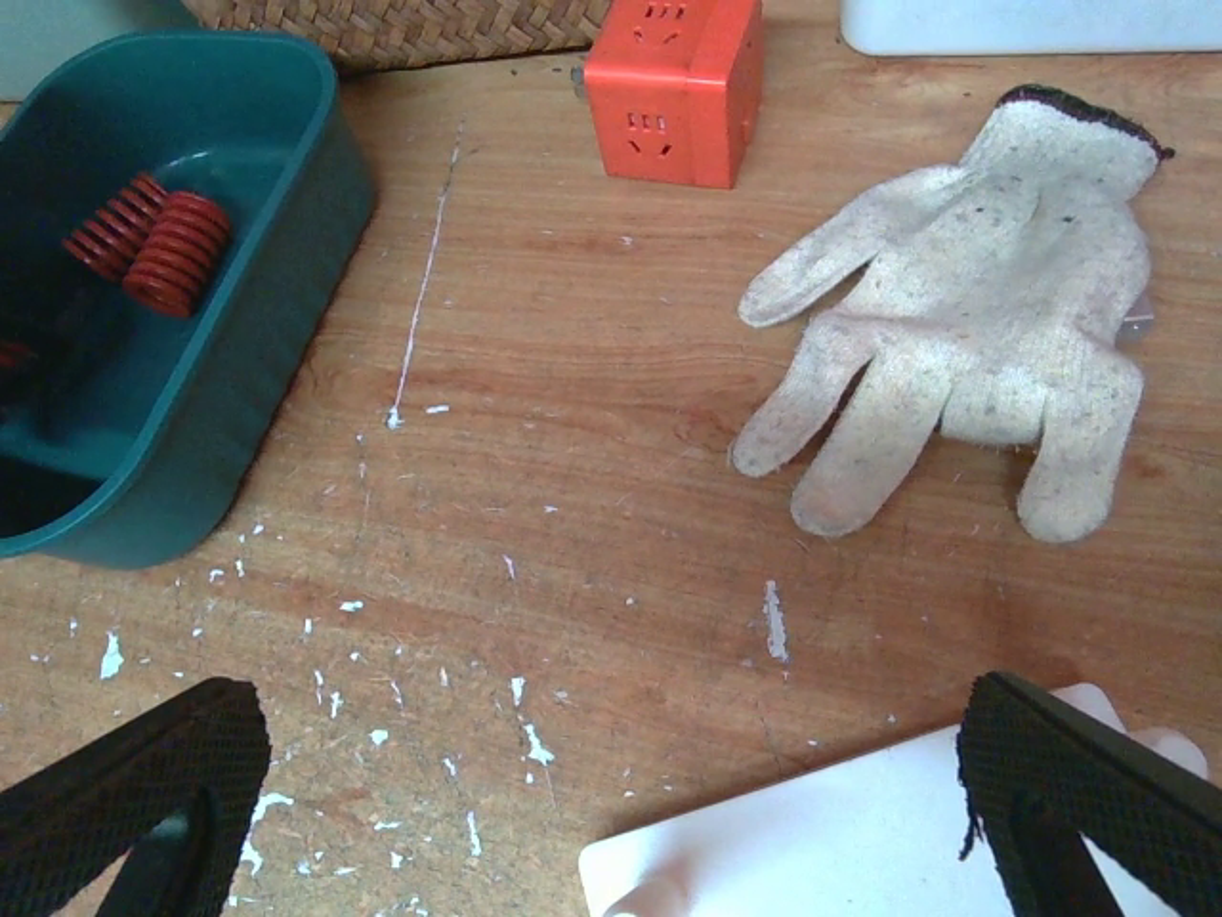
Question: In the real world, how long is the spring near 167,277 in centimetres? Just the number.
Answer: 5.8

